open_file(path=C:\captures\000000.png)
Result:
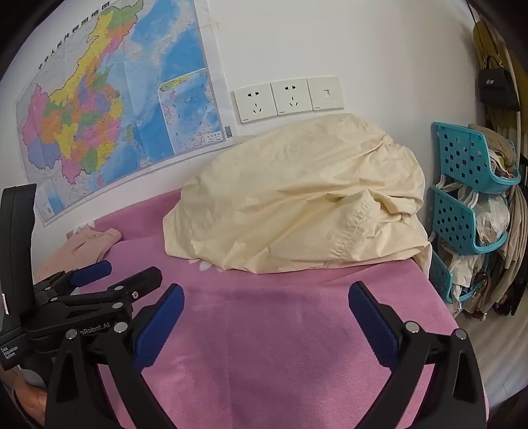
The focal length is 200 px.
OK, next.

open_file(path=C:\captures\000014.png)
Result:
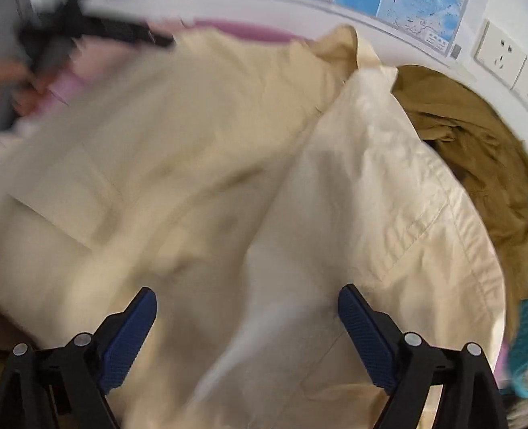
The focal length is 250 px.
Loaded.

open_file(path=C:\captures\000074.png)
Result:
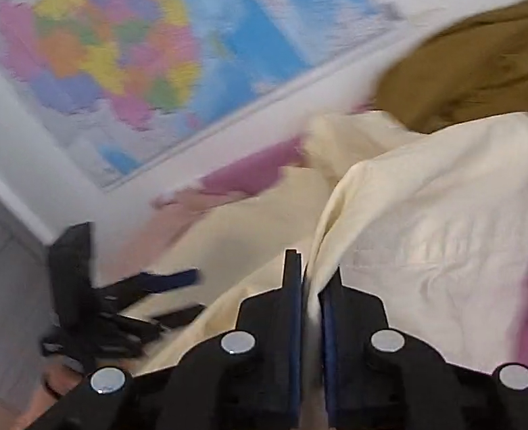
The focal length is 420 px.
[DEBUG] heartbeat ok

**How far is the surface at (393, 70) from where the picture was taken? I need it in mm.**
435

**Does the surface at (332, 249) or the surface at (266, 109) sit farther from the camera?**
surface at (266, 109)

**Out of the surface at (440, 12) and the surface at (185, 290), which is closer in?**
surface at (440, 12)

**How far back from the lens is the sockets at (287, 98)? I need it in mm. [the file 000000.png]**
402

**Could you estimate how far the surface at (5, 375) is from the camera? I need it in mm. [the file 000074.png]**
1396

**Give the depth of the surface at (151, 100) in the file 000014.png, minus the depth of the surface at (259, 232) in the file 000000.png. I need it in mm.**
-64

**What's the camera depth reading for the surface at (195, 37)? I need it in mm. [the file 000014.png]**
256

